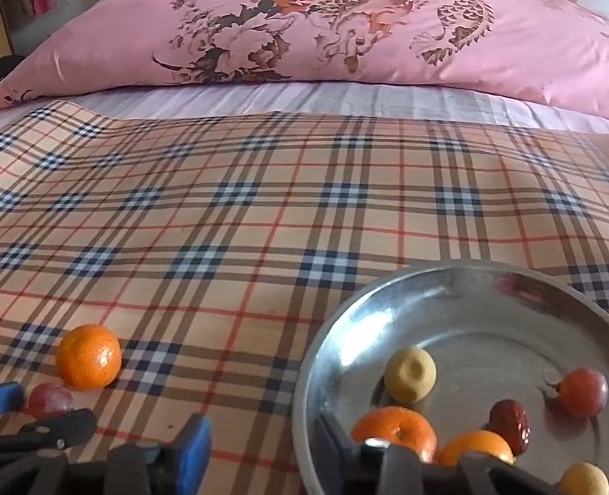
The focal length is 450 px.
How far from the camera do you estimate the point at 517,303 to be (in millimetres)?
262

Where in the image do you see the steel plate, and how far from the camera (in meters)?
[480, 282], 0.268 meters

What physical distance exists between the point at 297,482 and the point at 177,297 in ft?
0.529

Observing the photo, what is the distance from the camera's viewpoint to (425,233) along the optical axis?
0.344 metres

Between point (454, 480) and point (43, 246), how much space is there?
414 mm

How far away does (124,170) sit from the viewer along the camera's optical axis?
0.495 m

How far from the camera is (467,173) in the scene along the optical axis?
1.306 feet

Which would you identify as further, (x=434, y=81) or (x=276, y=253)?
(x=434, y=81)

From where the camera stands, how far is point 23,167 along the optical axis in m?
0.517

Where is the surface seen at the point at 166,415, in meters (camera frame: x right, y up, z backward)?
(-0.076, -0.091, -0.228)

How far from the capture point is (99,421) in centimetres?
22.6

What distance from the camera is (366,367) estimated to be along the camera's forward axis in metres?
0.240

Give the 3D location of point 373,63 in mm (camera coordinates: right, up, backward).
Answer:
(115, 305, -694)

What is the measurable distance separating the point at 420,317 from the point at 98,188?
37.8 centimetres

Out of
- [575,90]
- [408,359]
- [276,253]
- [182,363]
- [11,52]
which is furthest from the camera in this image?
[11,52]

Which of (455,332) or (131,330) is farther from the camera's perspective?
(131,330)

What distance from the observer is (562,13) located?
807 millimetres

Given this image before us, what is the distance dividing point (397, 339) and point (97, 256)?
259 millimetres
